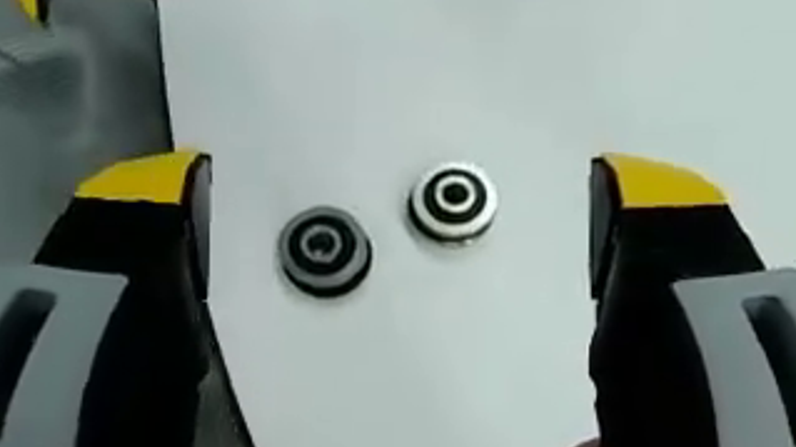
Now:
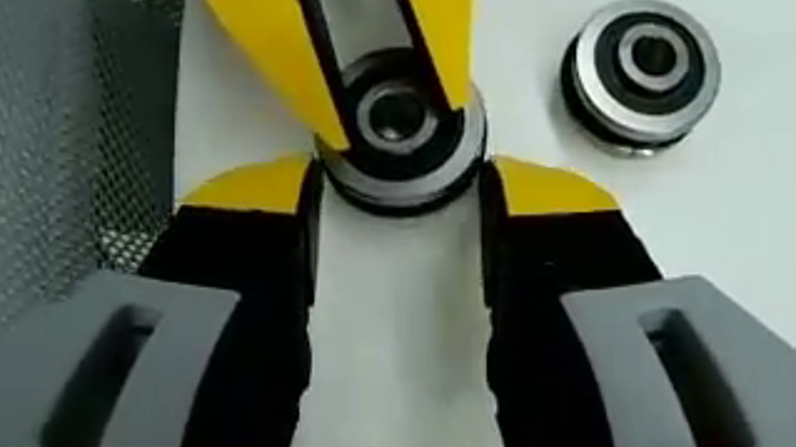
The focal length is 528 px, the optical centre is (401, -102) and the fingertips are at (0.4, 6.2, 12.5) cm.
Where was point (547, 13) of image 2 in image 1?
[391, 172]
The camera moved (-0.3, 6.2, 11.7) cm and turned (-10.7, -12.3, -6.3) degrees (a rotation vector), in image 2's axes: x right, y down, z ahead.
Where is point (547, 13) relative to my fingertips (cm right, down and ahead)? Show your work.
Same point in image 1: (391, 172)
Lens distortion: too large to triangulate
Depth by eye ~ 15.8 cm
Right of the camera ~ 4.6 cm
Down from the camera ~ 3.6 cm
Offset = (right, down, depth) - fingertips = (4.6, 3.6, 15.8) - (0.4, 6.2, 12.5) = (4.2, -2.6, 3.3) cm
Between the fingers? no
